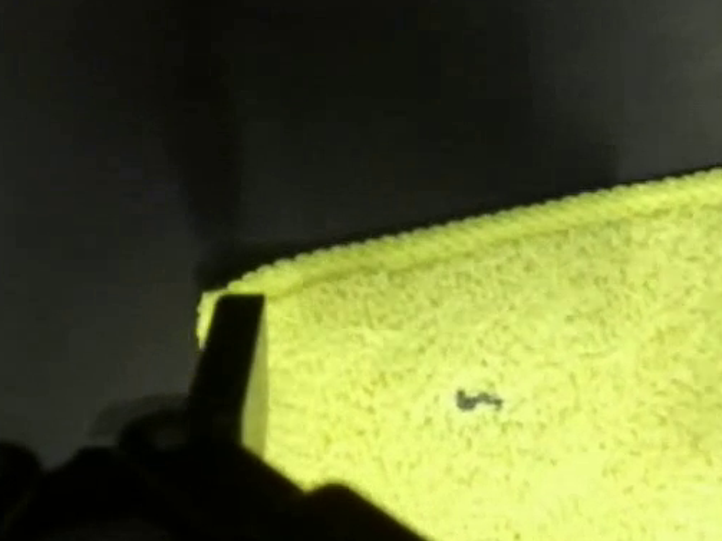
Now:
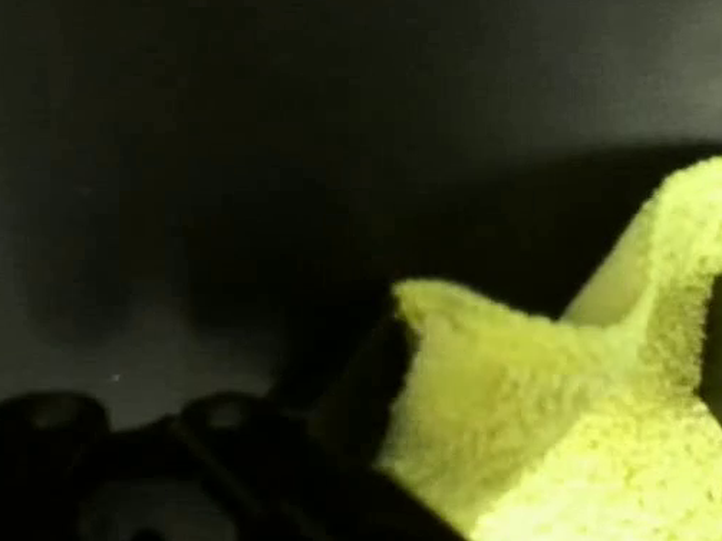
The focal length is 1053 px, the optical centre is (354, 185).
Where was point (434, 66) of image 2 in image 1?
[477, 141]
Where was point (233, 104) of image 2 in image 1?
[312, 202]
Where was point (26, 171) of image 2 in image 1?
[153, 284]
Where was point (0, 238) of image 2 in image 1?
[141, 338]
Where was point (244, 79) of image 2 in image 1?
[318, 181]
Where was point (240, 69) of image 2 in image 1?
[314, 174]
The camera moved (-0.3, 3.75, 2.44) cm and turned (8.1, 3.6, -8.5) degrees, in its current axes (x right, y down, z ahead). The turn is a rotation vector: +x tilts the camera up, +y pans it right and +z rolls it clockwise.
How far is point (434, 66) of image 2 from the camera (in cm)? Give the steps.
In image 1: (477, 141)
Lens distortion: small
Without the rotation = (477, 141) rotated by (-8.1, -3.6, 8.5) degrees = (405, 303)
Disparity in y = 303 - 66 = 237 px
Pixels from centre = 303 - 185 = 118 px
Depth = (focal length × move down - pixels from centre × move ahead) / disparity = (1053 × 3.75 - 118 × 2.44) / 237 = (3948.75 - 287.92) / 237 = 3660.83 / 237 = 15.4 cm
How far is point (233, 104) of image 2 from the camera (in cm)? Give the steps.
In image 1: (312, 202)
Lens distortion: small
Without the rotation = (312, 202) rotated by (-8.1, -3.6, 8.5) degrees = (231, 341)
Disparity in y = 341 - 104 = 237 px
Pixels from centre = 341 - 185 = 156 px
Depth = (focal length × move down - pixels from centre × move ahead) / disparity = (1053 × 3.75 - 156 × 2.44) / 237 = (3948.75 - 380.64) / 237 = 3568.11 / 237 = 15.1 cm
